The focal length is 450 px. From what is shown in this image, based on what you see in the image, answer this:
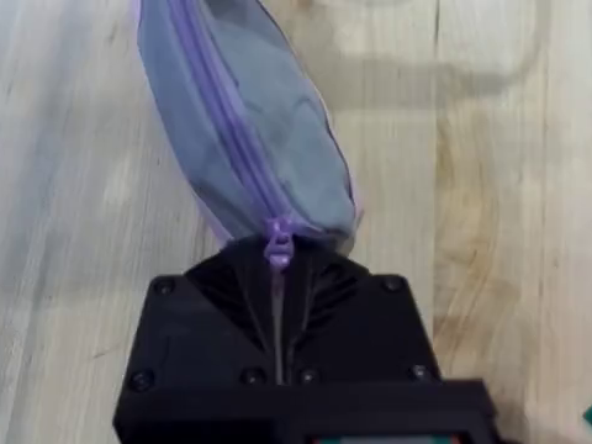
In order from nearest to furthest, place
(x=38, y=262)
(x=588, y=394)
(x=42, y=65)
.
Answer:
(x=588, y=394) → (x=38, y=262) → (x=42, y=65)

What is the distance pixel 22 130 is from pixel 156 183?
9.7 centimetres

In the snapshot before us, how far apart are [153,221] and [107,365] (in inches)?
3.33

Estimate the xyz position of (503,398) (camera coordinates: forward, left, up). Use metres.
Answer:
(0.239, -0.107, -0.091)

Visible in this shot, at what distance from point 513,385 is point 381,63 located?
0.198 meters

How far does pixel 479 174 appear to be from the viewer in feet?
0.874

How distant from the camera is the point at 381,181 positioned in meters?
0.267

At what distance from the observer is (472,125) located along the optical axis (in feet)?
0.897

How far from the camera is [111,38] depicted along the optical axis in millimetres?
294

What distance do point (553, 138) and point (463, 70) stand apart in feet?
0.216

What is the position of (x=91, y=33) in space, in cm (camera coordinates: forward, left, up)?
(29.5, 13.7, 12.7)

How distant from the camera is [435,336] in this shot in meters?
0.247

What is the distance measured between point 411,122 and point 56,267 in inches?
8.99

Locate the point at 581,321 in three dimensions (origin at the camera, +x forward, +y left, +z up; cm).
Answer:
(24.7, -15.1, -5.3)

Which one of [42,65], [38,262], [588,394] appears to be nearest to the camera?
[588,394]

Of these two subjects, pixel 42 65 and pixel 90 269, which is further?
pixel 42 65

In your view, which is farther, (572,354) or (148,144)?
(148,144)

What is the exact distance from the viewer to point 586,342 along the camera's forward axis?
24.5 cm

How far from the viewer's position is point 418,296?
0.826 ft

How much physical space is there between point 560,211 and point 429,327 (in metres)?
0.100

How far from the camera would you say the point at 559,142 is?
270mm

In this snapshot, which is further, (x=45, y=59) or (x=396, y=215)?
(x=45, y=59)

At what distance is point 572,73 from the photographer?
279 mm
